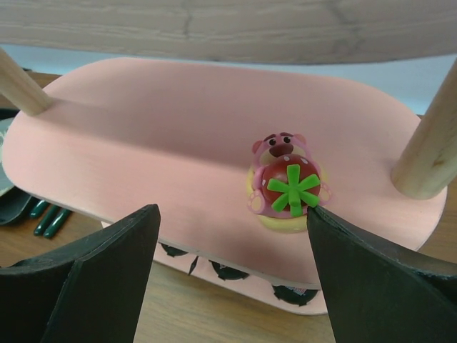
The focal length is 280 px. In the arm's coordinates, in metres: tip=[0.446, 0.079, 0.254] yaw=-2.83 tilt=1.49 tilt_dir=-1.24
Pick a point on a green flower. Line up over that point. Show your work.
Green flower: pixel (294, 191)
Spot straight below the gripper: (243, 239)
Offset right in the picture ~ 0.033 m
Offset up in the picture ~ 0.003 m
Picture right, in the arm's axes = (cos(yaw), sin(yaw)) = (cos(-2.83), sin(-2.83)) = (-0.952, -0.307)
Picture up, in the arm's axes = (-sin(yaw), cos(yaw)) = (0.307, -0.952)
Move = offset right * picture right + offset up * picture up = 0.033 * (-0.952, -0.307) + 0.003 * (0.307, -0.952) = (-0.030, -0.013) m
Goal = tip + move = (0.446, 0.079) + (-0.030, -0.013) = (0.416, 0.066) m
Distance to move = sqrt((-0.030)**2 + (-0.013)**2) = 0.033 m
Lined up before moving (within 0.02 m)? 0.033 >= 0.02, so no
